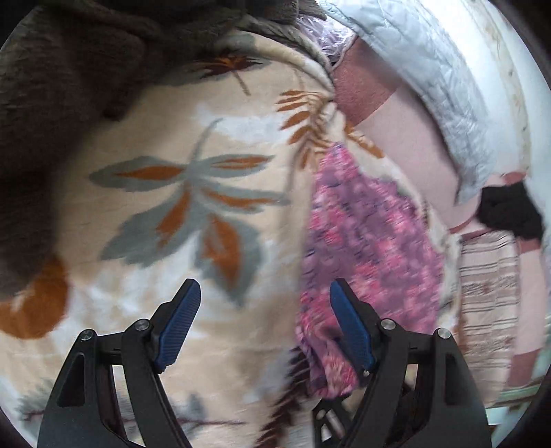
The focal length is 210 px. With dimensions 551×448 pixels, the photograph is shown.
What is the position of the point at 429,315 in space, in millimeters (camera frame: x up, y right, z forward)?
(-179, 327, 312)

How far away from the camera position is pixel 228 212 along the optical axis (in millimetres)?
158

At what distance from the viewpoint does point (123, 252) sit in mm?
113

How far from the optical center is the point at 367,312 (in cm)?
7.9

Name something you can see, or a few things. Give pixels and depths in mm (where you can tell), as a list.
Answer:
- striped fabric [489, 293]
- blanket [193, 193]: 148 mm

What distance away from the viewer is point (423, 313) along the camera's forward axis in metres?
0.301

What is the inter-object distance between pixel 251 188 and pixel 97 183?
0.404 ft

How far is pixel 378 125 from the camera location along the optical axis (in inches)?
13.77

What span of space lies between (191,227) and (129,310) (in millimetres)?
71

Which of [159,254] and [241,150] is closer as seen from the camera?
[159,254]

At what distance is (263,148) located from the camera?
189mm

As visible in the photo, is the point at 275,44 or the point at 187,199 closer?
the point at 187,199

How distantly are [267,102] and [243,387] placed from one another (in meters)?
0.270

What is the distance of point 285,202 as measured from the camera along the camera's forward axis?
0.186 meters

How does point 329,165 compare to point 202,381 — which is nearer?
point 202,381

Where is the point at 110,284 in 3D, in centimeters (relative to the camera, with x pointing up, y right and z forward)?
(-3.5, -9.7, 10.0)

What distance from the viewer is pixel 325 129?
10.29 inches

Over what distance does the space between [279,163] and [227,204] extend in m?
0.068
